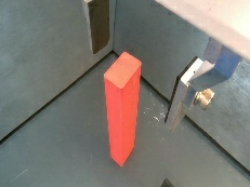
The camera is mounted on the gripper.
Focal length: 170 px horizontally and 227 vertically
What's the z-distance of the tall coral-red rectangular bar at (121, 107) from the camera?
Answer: Roughly 197 mm.
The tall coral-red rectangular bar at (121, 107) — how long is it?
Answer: Roughly 150 mm.
